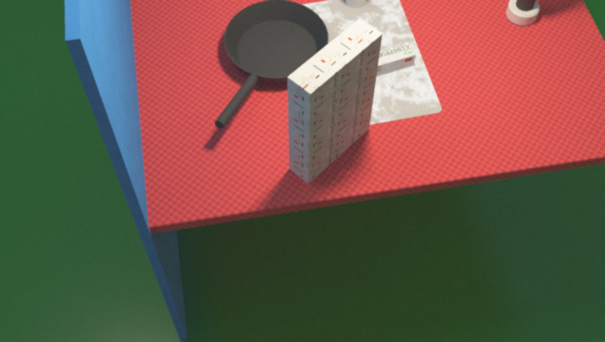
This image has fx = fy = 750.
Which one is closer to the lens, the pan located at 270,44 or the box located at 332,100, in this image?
The box

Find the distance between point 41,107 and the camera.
2.45 m

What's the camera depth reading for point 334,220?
2.23 m

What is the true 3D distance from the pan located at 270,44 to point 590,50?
0.75 m

